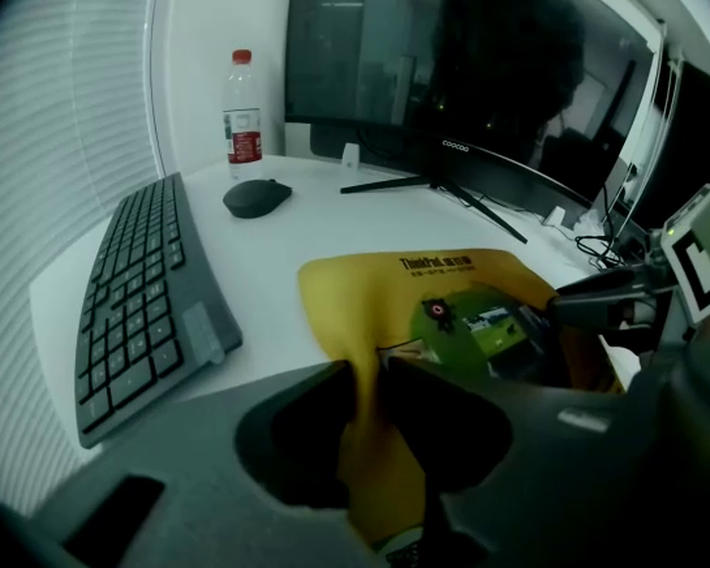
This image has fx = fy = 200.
**What's the camera depth reading for pixel <287, 237>? Round it. Reply in plain English.**
Estimated at 20 centimeters.

**how far away is the desk at <266, 321> from the camera in this shot
Round it. Reply in plain English.**
I'd estimate 13 centimeters.

**What's the camera depth reading for the bottle at <242, 107>? Round it. Reply in plain English.**
The depth is 21 centimeters.

